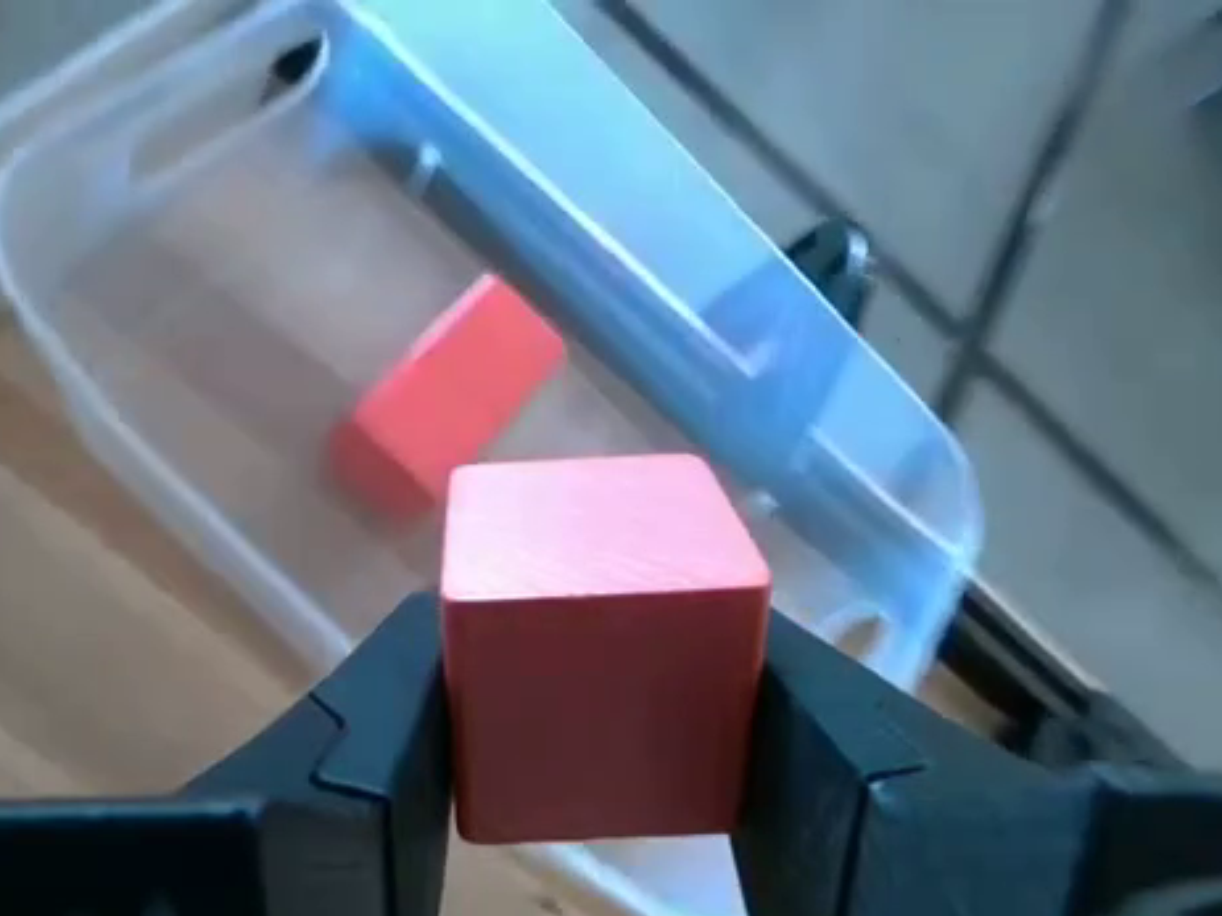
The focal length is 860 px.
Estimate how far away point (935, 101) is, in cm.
203.6
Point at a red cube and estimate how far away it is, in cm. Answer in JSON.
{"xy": [603, 642], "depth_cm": 7.8}
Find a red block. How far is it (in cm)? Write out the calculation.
Position in the image: (447, 394)
Edge pixels: (353, 499), (531, 312)
Apparent span = sqrt((531 - 353)^2 + (499 - 312)^2) = 258 px
Actual span ≈ 6.9 cm
Distance from the camera = focal length * actual span / apparent span = 860 * 6.9 / 258 = 23.0 cm
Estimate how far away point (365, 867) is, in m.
0.061
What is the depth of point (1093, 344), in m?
2.009
